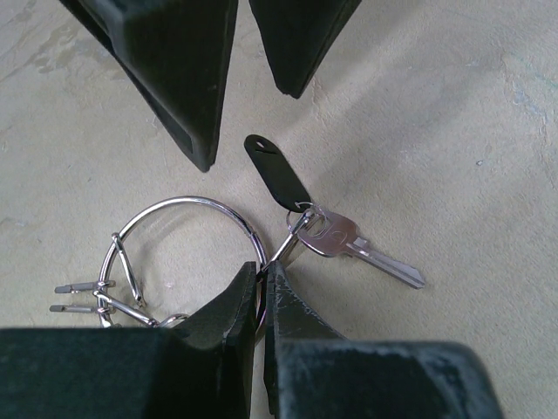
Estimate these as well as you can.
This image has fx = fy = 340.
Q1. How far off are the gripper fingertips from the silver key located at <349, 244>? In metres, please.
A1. 0.038 metres

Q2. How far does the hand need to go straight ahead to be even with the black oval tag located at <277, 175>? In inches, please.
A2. 1.7 inches

